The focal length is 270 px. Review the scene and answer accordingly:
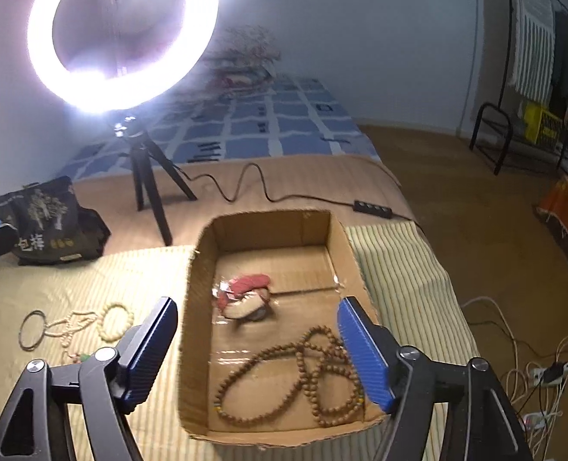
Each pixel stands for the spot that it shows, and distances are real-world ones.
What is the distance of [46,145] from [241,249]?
807 mm

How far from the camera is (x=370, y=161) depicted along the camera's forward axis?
573 mm

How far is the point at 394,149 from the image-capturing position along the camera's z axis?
53.80 inches

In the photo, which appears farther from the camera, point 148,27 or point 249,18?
point 249,18

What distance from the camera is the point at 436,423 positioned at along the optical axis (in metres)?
0.193

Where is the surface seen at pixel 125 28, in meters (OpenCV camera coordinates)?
(-0.188, -0.254, 0.212)

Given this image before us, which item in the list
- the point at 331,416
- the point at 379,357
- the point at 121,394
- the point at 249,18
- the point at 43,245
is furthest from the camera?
the point at 249,18

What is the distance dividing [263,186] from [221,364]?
1.100 ft

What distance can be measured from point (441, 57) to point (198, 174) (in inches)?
69.09

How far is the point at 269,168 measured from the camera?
0.546 m

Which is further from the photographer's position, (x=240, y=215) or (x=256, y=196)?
(x=256, y=196)

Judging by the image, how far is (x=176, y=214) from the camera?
1.457 feet

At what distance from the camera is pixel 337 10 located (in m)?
1.094

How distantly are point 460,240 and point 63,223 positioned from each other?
3.795ft

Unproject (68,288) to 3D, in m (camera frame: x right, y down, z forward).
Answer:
(-0.335, 0.093, 0.308)

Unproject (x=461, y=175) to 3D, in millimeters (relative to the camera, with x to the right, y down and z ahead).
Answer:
(976, -292, 1193)

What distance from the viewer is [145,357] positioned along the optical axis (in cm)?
7.4

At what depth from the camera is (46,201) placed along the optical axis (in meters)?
0.286

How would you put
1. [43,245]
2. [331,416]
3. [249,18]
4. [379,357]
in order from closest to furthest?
[379,357] → [331,416] → [43,245] → [249,18]

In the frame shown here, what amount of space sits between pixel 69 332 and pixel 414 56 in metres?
1.968

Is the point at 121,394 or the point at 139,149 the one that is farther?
the point at 139,149

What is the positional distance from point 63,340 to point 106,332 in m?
0.077

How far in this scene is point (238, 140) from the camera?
0.684m
